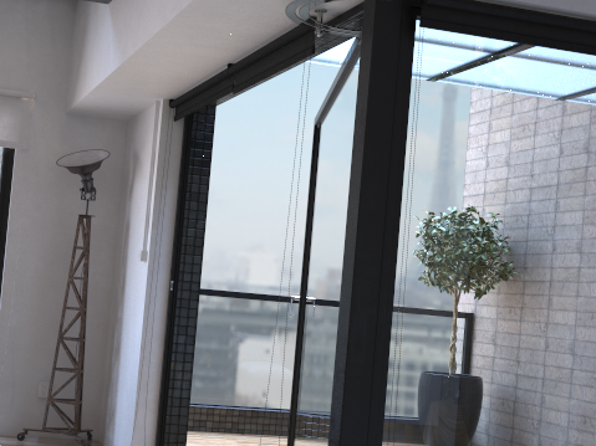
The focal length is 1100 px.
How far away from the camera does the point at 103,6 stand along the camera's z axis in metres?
5.91

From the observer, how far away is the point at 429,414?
3.79 metres

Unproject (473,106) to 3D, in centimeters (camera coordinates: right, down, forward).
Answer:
(60, -40, 389)

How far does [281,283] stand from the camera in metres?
44.3

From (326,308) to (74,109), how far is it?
271 cm

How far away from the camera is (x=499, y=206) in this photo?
391 centimetres

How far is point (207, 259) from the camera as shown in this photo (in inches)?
1743

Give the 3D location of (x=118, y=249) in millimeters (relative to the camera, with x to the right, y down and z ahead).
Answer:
(-1126, 164, 6867)

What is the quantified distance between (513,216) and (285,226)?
133 ft

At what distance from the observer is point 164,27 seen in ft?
14.7

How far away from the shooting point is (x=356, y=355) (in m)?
3.66

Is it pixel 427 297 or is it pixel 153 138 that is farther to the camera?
pixel 153 138

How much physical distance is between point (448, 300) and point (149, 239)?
2614 mm

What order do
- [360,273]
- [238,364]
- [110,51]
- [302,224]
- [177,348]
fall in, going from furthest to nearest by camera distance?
1. [302,224]
2. [238,364]
3. [177,348]
4. [110,51]
5. [360,273]

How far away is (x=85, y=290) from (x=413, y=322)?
327 centimetres

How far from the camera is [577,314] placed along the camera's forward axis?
4009mm

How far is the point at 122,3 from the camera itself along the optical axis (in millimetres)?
5387

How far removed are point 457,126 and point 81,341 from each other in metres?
3.42

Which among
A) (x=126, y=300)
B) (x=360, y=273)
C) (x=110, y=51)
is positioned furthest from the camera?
(x=126, y=300)

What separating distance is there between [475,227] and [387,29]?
75 centimetres

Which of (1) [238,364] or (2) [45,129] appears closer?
(2) [45,129]

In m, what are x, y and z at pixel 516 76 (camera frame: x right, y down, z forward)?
(0.76, -0.51, 3.96)

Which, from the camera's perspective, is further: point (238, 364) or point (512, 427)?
point (238, 364)
